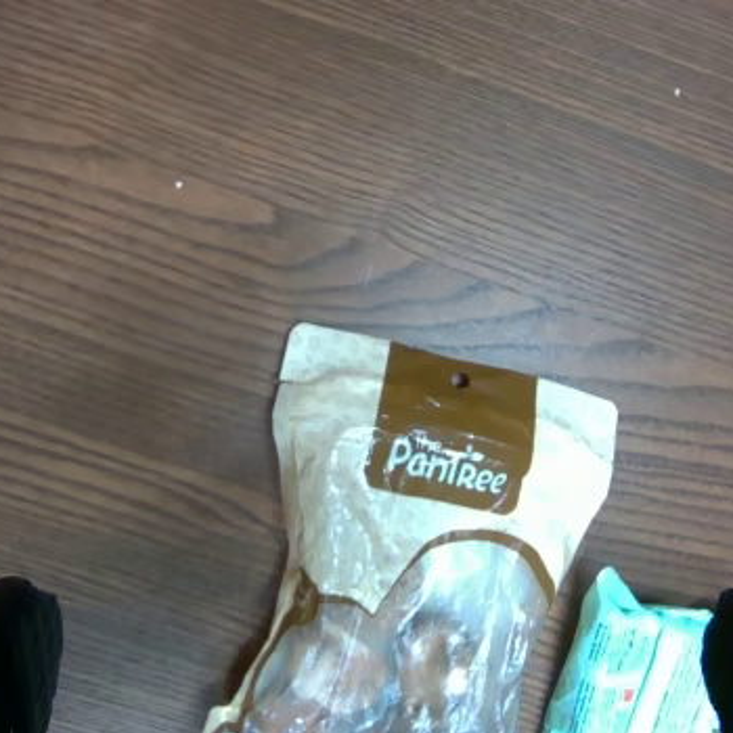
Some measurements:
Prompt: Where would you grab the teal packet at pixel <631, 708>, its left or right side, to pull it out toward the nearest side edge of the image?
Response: right

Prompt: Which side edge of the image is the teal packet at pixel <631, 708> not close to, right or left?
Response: left

